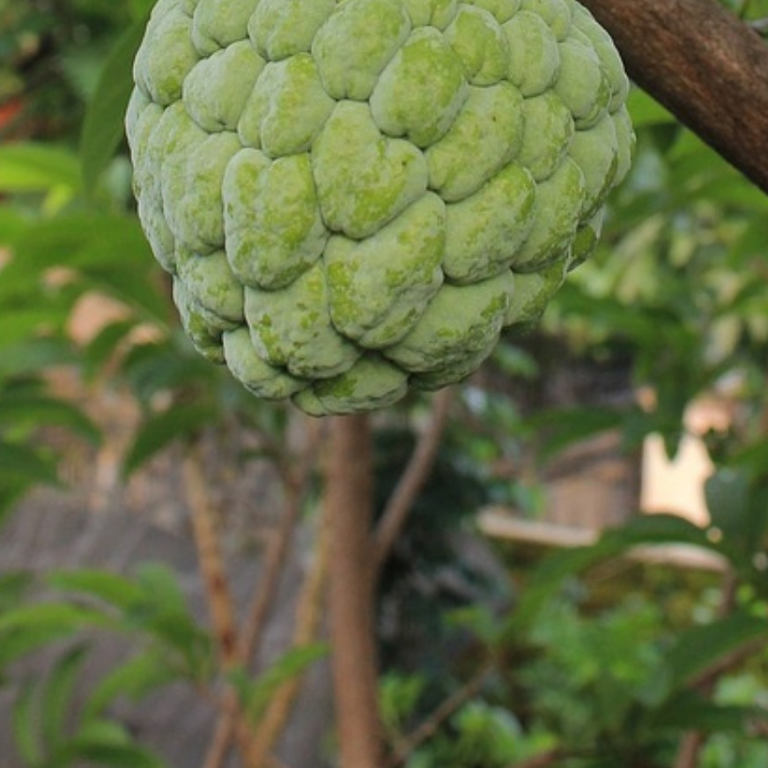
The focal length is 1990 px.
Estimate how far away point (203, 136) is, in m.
0.288
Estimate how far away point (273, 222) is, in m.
0.277
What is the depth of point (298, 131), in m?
0.281
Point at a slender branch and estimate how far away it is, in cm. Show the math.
Location: (411, 478)
Edge pixels: (372, 573), (452, 387)
Span in the image = √((452 − 372)² + (573 − 387)²) = 202 px
Real span ≈ 6.7 cm
Depth = focal length × real span / span in the image = 1990 × 6.7 / 202 = 66.0 cm
